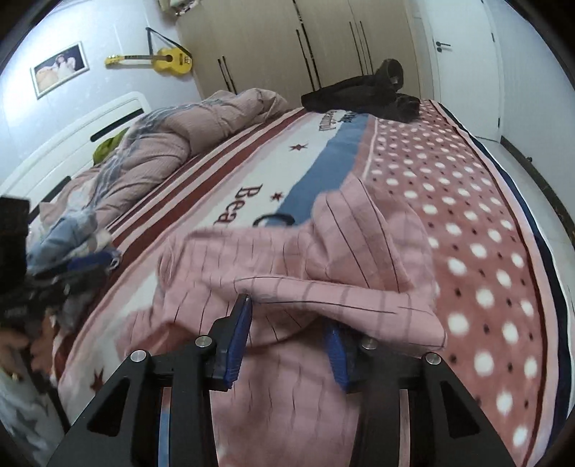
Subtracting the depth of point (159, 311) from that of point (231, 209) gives 18.9 centimetres.
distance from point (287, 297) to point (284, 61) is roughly 200.8 centimetres
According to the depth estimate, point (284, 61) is 137.8 centimetres from the camera.
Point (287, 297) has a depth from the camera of 10.6 centimetres.
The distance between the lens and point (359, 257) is 11.7 centimetres.
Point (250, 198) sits 38.1 centimetres from the camera.
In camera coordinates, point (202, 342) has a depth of 7.5 centimetres.
